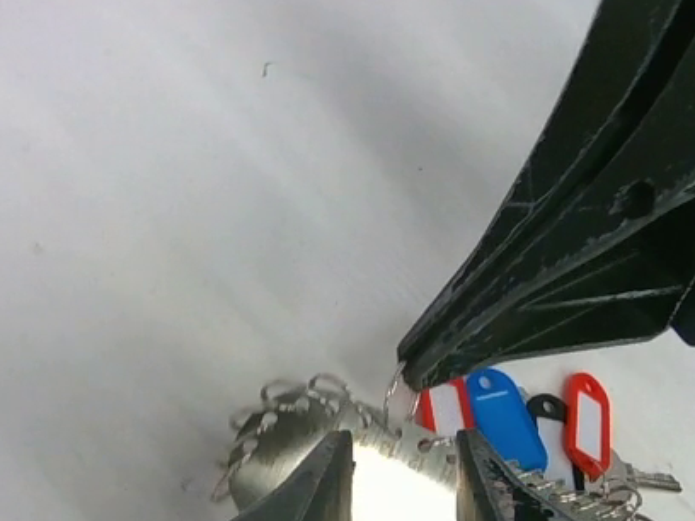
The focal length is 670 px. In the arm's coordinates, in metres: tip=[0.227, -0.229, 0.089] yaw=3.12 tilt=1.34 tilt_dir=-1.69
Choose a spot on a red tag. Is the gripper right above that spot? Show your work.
Red tag: pixel (585, 397)
Spot straight below the gripper: (310, 515)
Gap right in the picture ≈ 0.114 m
Gap up in the picture ≈ 0.057 m
Picture right, in the arm's axes = (cos(yaw), sin(yaw)) = (cos(3.12), sin(3.12)) = (-1.000, 0.022)
Picture up, in the arm's axes = (-sin(yaw), cos(yaw)) = (-0.022, -1.000)
Move = gap right × picture right + gap up × picture up = 0.114 × (-1.000, 0.022) + 0.057 × (-0.022, -1.000) = (-0.115, -0.054) m
New position = tip + move = (0.227, -0.229) + (-0.115, -0.054) = (0.112, -0.283) m
Length of the move = √((-0.115)² + (-0.054)²) = 0.127 m
Lined up (within 0.02 m)? 0.127 ≥ 0.02, so no
